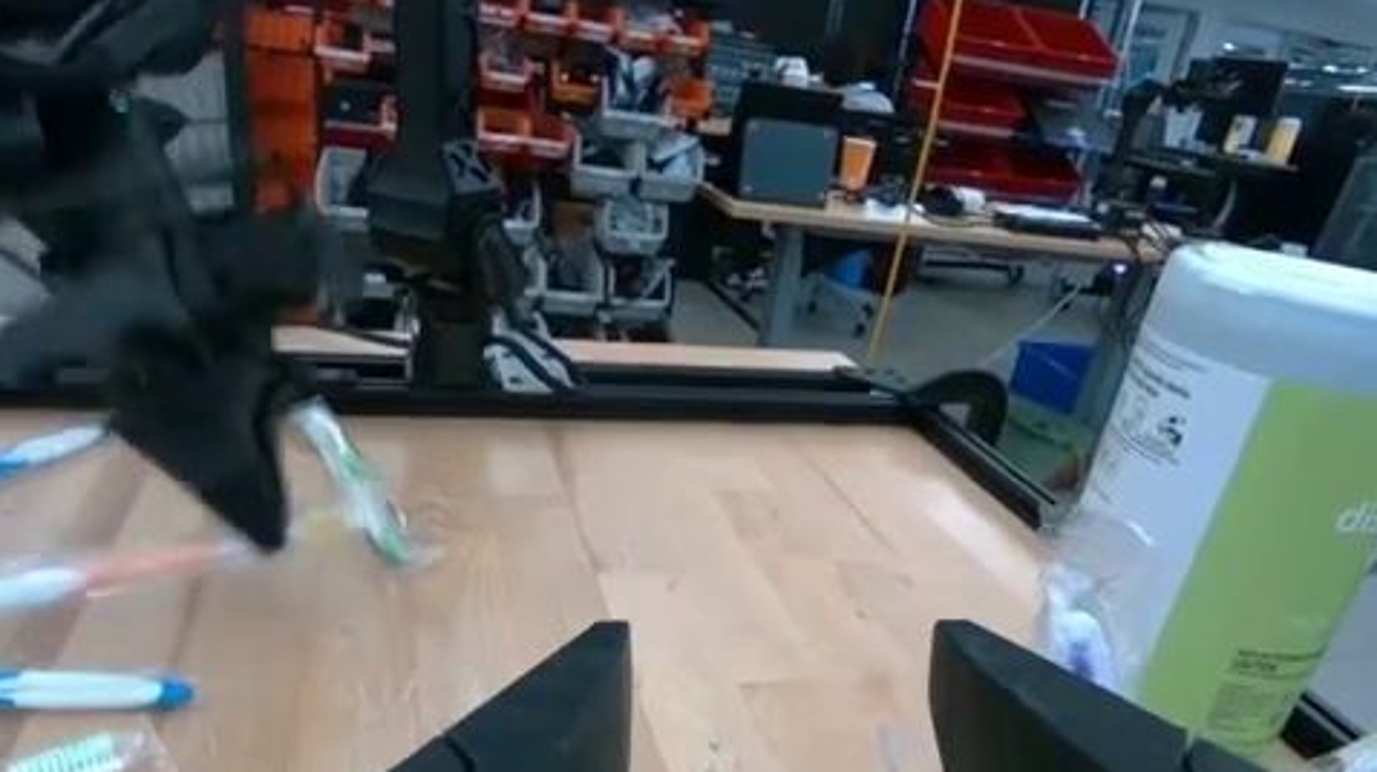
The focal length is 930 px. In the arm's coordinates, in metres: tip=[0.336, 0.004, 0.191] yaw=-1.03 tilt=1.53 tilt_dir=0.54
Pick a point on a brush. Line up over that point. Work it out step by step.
Brush: at (355, 494)
Spot straight below the gripper: below the picture
Gap right in the picture: about -0.177 m
Gap up in the picture: about 0.369 m
Picture right, in the arm's axes = (cos(yaw), sin(yaw)) = (cos(-1.03), sin(-1.03)) = (0.515, -0.857)
Picture up, in the arm's axes = (-sin(yaw), cos(yaw)) = (0.857, 0.515)
Move = gap right * picture right + gap up * picture up = -0.177 * (0.515, -0.857) + 0.369 * (0.857, 0.515) = (0.225, 0.342) m
Goal = tip + move = (0.336, 0.004) + (0.225, 0.342) = (0.561, 0.346) m
Length of the move = sqrt(0.225^2 + 0.342^2) = 0.409 m
Lined up already (within 0.02 m)? 0.409 >= 0.02, so no
